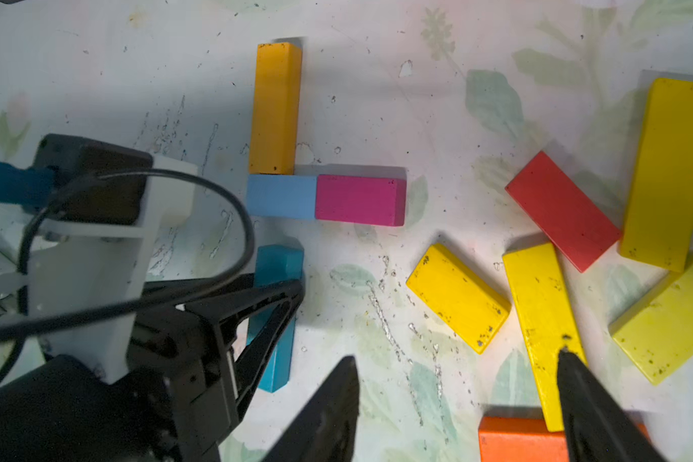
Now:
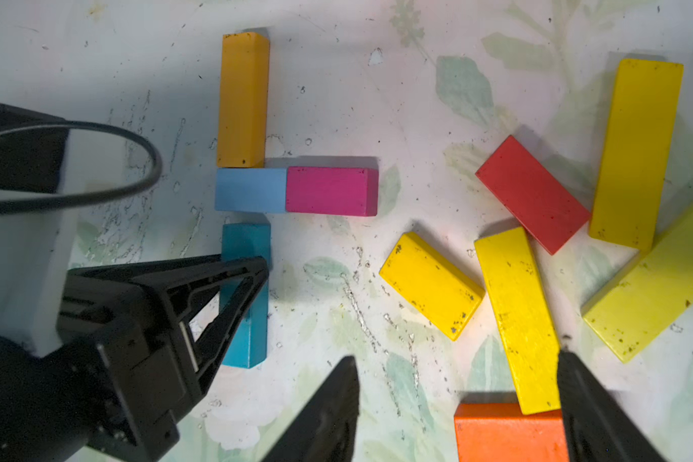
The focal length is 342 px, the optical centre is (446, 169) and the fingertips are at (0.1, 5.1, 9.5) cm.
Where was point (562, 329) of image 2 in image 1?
[590, 347]
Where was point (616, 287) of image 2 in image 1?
[647, 308]
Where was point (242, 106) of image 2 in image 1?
[274, 114]
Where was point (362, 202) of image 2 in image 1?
[391, 212]
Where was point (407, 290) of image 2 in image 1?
[434, 301]
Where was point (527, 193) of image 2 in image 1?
[557, 208]
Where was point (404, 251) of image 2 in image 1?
[432, 262]
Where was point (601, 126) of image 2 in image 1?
[632, 144]
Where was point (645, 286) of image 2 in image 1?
[676, 307]
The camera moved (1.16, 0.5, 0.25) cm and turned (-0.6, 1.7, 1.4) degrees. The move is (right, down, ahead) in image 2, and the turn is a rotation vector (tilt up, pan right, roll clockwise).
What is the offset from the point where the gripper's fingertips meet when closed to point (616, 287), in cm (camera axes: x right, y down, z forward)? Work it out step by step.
Same point in image 1: (647, 308)
Lens distortion: small
Corrected for the turn = (647, 308) rotated by (0.6, -1.7, -1.4) degrees = (636, 297)
Parallax in x = 636 − 616 = 20 px
Pixels from centre = 636 − 446 = 190 px
Depth = (focal length × move right − pixels from centre × move ahead) / parallax = (342 × 1.16 − 190 × 0.25) / 20 = (396.72 − 47.5) / 20 = 349.22 / 20 = 17.5 cm
Right of the camera ≈ 8.7 cm
Down from the camera ≈ 5.6 cm
From the fingertips = (right, down, depth) − fingertips = (8.7, 5.6, 17.5) − (0.1, 5.1, 9.5) = (8.6, 0.5, 8.0) cm
Between the fingers? no
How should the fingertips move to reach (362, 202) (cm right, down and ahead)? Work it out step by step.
Same point in image 1: (391, 212)
Lens distortion: small
Corrected for the turn = (391, 212) rotated by (0.6, -1.7, -1.4) degrees = (382, 210)
Parallax in x = 382 − 362 = 20 px
Pixels from centre = 382 − 446 = -64 px
Depth = (focal length × move right − pixels from centre × move ahead) / parallax = (342 × 1.16 − (-64) × 0.25) / 20 = (396.72 − (-16)) / 20 = 412.72 / 20 = 20.6 cm
Right of the camera ≈ -5.0 cm
Down from the camera ≈ 1.8 cm
From the fingertips = (right, down, depth) − fingertips = (-5.0, 1.8, 20.6) − (0.1, 5.1, 9.5) = (-5.1, -3.3, 11.1) cm
Between the fingers? no
